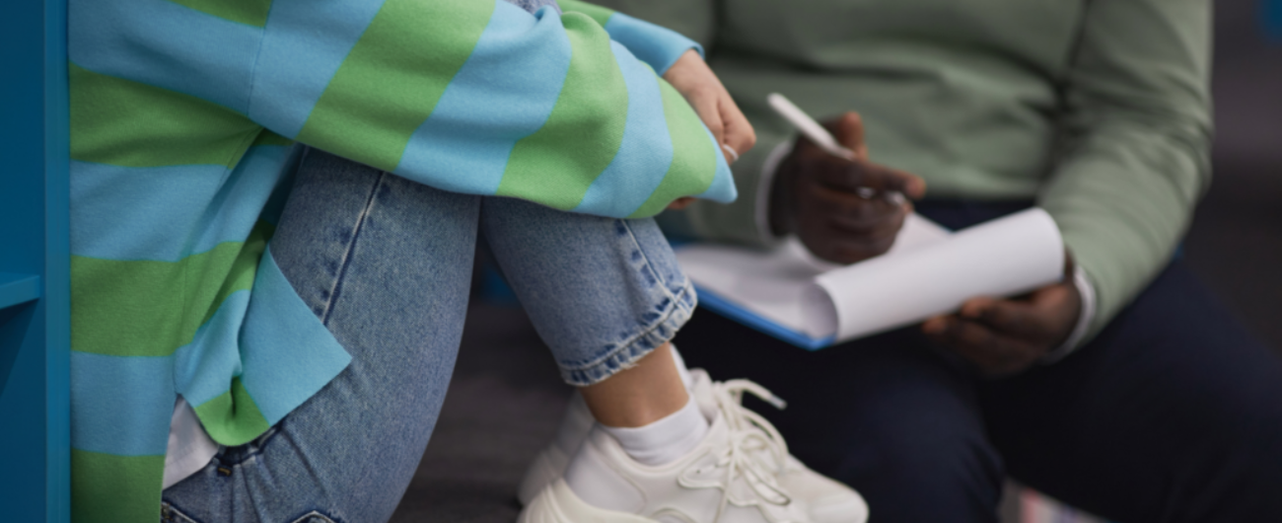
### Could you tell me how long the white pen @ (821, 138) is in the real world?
14.9 centimetres

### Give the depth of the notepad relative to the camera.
85.9 centimetres

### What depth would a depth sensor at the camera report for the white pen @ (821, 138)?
94.3 centimetres

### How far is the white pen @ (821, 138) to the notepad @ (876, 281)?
15.2 centimetres

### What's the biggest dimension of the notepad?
30.6 centimetres

